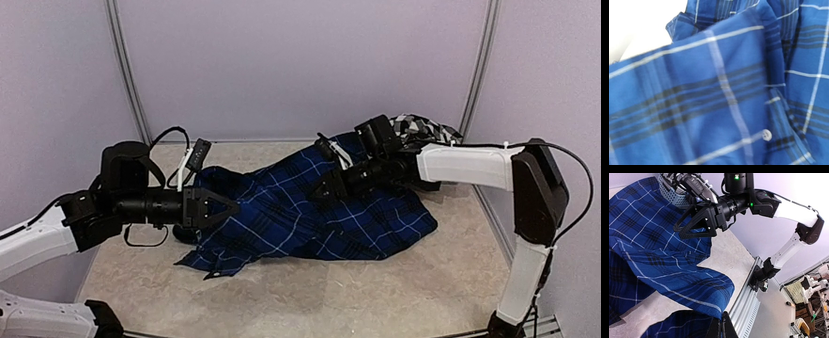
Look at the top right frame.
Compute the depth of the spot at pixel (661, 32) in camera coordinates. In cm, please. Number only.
47.4
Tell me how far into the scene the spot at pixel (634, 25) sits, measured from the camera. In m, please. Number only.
0.592
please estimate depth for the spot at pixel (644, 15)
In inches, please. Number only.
22.9
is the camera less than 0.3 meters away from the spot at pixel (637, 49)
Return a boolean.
False
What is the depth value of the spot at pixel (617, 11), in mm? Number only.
540
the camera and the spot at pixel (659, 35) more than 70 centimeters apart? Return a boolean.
False
